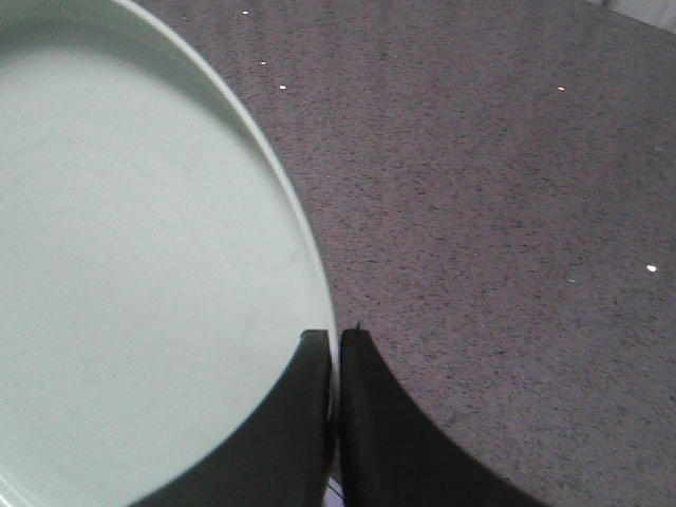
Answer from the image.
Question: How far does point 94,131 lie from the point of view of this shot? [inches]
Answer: 5.9 inches

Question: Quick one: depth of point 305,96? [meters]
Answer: 0.567 meters

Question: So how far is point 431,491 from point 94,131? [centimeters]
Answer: 13.3 centimeters

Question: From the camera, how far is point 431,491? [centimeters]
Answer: 6.1 centimeters

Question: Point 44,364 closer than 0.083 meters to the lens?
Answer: no

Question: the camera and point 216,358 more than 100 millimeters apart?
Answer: yes

